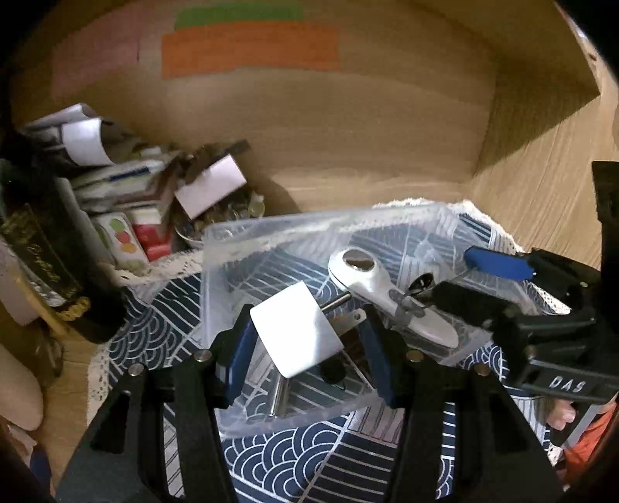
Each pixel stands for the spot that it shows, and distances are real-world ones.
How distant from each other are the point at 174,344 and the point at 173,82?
10.54 inches

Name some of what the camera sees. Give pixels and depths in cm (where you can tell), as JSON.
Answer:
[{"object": "clear plastic bin", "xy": [247, 231]}, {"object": "blue wave-pattern cloth", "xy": [162, 332], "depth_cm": 17.6}, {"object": "white plug adapter", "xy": [295, 332], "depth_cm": 9.9}, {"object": "cabinet side wall", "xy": [542, 185]}, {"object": "metal rod", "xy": [280, 394], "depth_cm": 15.4}]

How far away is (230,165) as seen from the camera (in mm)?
211

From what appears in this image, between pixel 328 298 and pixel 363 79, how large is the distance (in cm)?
26.2

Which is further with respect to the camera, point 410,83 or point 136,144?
point 410,83

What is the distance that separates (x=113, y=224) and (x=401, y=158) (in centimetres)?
37.9

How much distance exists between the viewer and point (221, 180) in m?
0.215

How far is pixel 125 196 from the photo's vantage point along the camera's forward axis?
0.149 metres

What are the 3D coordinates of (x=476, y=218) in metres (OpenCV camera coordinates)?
(0.306, -0.061, 0.356)

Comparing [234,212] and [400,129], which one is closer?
[234,212]

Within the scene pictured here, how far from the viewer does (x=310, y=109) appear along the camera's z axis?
0.249 meters

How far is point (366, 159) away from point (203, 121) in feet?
0.733

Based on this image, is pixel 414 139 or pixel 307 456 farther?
pixel 414 139

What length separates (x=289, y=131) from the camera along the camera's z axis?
0.264 metres

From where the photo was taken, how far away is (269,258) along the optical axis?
256mm

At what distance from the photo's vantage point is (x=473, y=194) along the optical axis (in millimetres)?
386

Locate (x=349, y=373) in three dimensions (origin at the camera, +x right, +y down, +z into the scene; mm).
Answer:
(32, 100, 176)

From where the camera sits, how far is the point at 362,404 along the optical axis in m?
0.157
